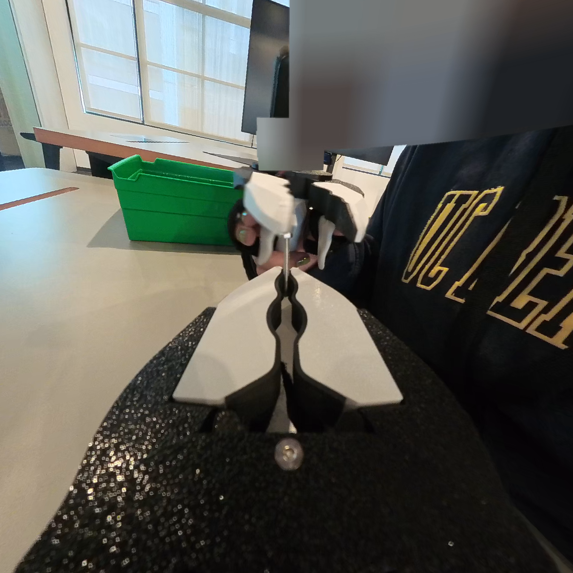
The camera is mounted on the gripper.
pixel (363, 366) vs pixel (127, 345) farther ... pixel (127, 345)
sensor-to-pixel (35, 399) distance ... 15.4 cm
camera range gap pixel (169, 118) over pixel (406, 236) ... 317.7 cm
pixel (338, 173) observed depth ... 389.3 cm
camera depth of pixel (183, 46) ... 307.5 cm
